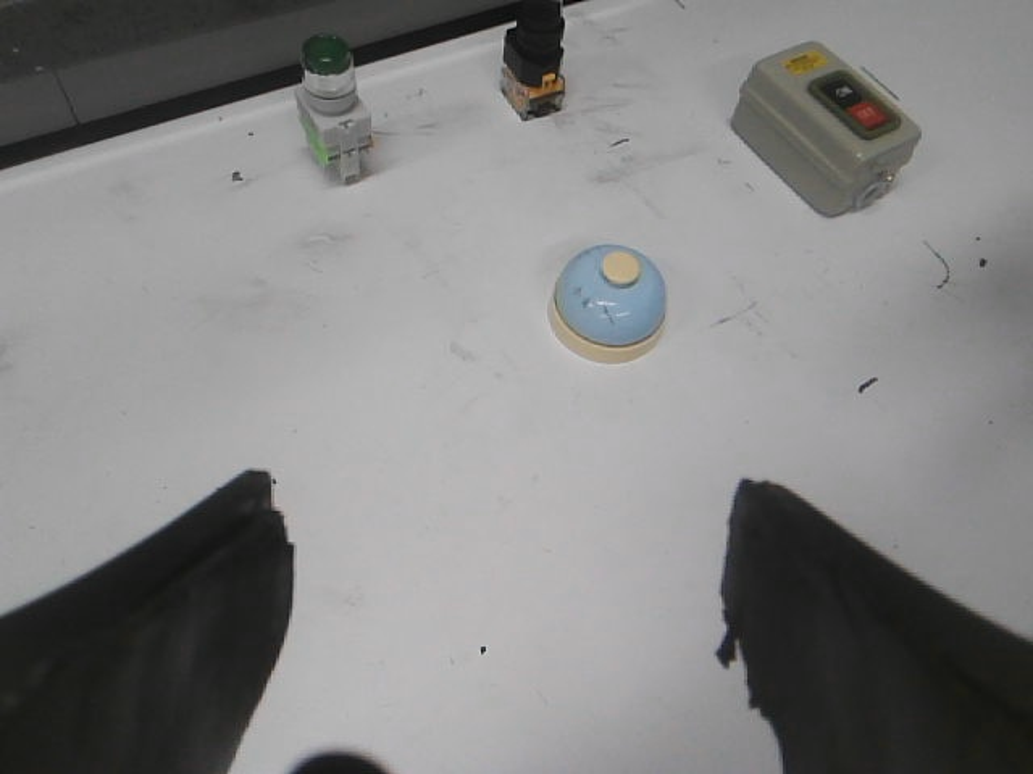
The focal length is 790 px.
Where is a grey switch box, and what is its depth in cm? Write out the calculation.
Pixel: (823, 128)
Endpoints: (755, 65), (888, 187)
Apparent size = √((888 - 755)² + (187 - 65)²) = 180 px
True size ≈ 10.9 cm
Depth = focal length · true size / apparent size = 790 · 10.9 / 180 = 47.8 cm
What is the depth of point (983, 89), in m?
0.58
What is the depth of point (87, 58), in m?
0.42
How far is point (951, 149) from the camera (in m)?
0.54
